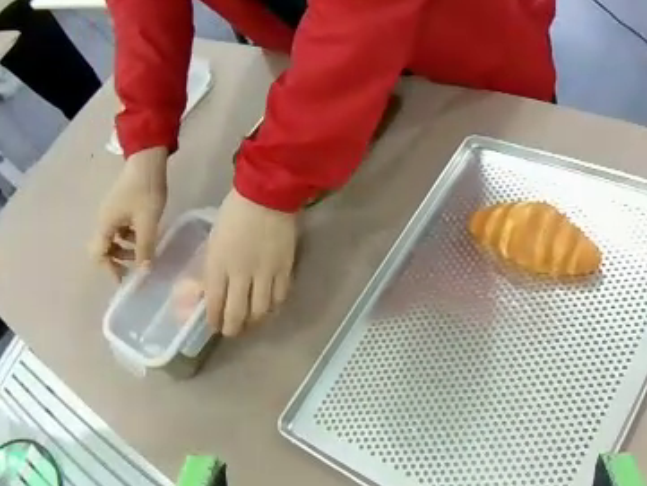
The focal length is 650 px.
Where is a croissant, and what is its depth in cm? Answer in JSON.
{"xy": [534, 237], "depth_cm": 61.8}
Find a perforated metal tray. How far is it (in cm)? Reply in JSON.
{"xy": [470, 390], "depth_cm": 60.5}
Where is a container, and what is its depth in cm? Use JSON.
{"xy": [140, 318], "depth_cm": 74.8}
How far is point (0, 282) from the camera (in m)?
0.93
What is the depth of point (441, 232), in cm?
70.7
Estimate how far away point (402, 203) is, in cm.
74.8
